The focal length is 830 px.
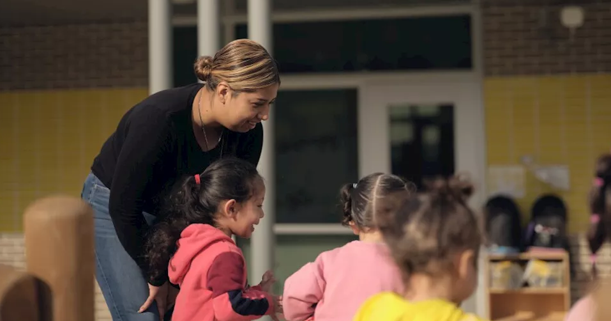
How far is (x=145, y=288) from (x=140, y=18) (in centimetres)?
536

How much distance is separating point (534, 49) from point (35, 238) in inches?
245

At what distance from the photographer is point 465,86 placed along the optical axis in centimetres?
737

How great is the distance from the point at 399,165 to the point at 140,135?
16.5ft

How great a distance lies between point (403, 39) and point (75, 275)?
613 cm

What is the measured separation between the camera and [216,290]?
280cm

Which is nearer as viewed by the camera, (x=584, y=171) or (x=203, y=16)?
(x=203, y=16)

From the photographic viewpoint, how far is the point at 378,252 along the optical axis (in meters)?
2.71

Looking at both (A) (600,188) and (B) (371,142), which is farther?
(B) (371,142)

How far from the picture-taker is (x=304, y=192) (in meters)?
7.56

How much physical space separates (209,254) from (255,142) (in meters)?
0.52

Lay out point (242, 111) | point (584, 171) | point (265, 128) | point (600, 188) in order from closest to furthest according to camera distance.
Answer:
point (600, 188), point (242, 111), point (265, 128), point (584, 171)

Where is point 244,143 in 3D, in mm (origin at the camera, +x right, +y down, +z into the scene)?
(-225, -63, 3109)

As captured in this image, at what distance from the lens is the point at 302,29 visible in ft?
25.0

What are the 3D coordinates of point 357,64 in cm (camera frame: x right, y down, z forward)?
(47, -86, 753)

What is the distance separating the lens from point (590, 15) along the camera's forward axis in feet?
23.3

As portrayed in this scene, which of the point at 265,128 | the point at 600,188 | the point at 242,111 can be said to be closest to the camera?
the point at 600,188

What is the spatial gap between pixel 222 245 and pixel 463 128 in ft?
16.1

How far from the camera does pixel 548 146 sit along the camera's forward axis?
7.11 m

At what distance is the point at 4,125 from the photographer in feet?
26.8

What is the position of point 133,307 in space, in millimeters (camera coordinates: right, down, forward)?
(-573, 488, 2802)

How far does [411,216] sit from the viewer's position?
202cm

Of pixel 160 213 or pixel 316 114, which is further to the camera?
pixel 316 114
